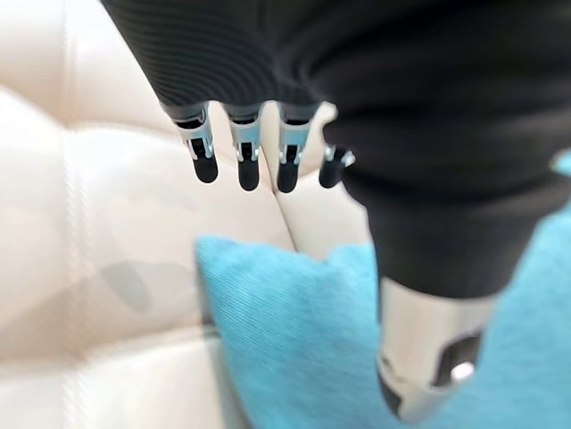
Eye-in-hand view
<question>Quick one: depth of the surface at (x=523, y=164)? Use a full sentence.</question>
<answer>The camera sees the surface at (x=523, y=164) at a depth of 4.3 cm.</answer>
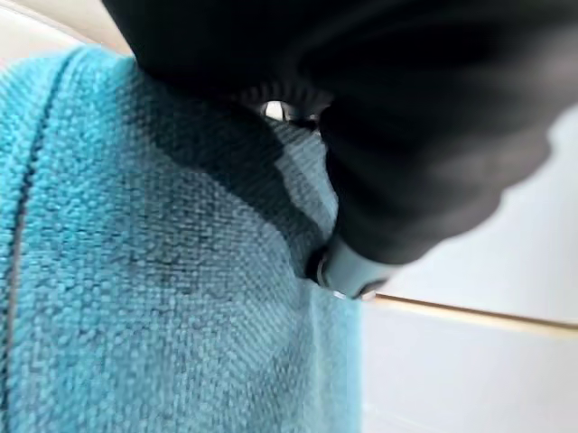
<question>Quick one: depth of the surface at (x=313, y=371)? Use a full sentence.</question>
<answer>The camera sees the surface at (x=313, y=371) at a depth of 12.2 cm.</answer>
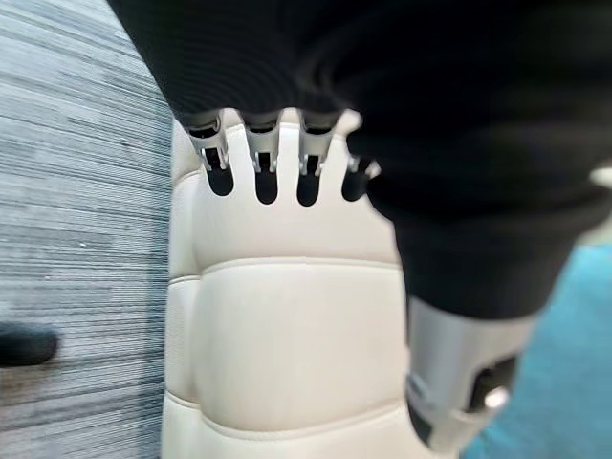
<question>Quick one: depth of the surface at (x=103, y=238)? Use a full sentence.</question>
<answer>The camera sees the surface at (x=103, y=238) at a depth of 52.8 cm.</answer>
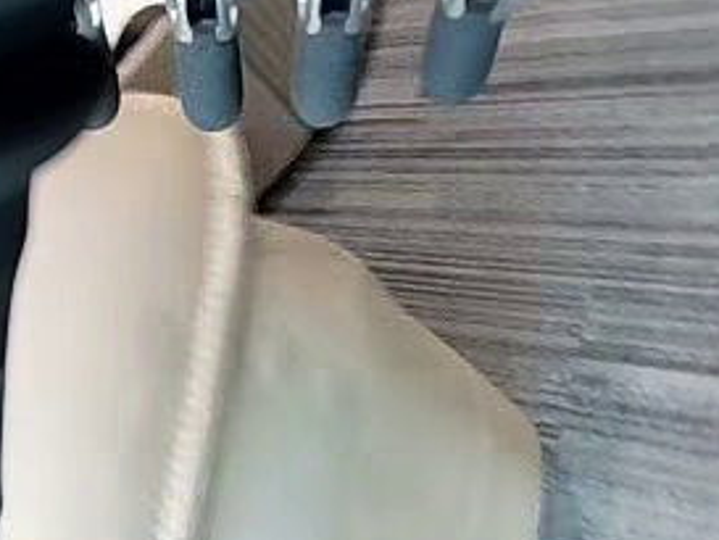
<question>Quick one: depth of the surface at (x=506, y=185)? Use a full sentence.</question>
<answer>The camera sees the surface at (x=506, y=185) at a depth of 72.9 cm.</answer>
